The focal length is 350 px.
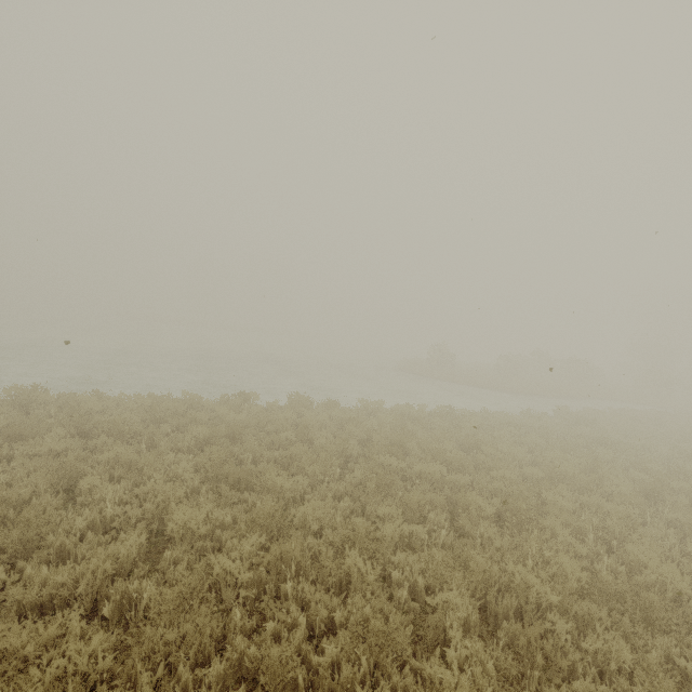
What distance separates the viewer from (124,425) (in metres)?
8.36

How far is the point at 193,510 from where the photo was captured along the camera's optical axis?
17.1ft

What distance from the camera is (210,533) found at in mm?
5379

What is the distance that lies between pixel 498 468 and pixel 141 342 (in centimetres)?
3136

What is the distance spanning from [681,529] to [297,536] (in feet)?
26.3

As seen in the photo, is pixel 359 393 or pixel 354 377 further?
pixel 354 377

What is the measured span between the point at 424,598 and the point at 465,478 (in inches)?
145

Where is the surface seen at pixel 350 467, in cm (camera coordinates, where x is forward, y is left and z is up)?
(853, -12, -300)

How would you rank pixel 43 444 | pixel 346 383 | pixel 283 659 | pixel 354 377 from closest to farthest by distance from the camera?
pixel 283 659 < pixel 43 444 < pixel 346 383 < pixel 354 377

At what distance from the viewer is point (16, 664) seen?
2973mm

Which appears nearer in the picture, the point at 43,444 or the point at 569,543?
the point at 569,543

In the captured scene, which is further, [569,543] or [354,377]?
[354,377]

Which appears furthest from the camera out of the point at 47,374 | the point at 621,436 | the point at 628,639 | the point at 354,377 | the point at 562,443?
the point at 354,377

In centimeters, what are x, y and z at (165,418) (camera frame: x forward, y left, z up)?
(967, 503, -204)

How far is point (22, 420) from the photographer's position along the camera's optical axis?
8.23 metres

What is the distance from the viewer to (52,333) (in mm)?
30078

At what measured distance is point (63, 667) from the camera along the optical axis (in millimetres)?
2838

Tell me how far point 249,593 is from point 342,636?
126cm
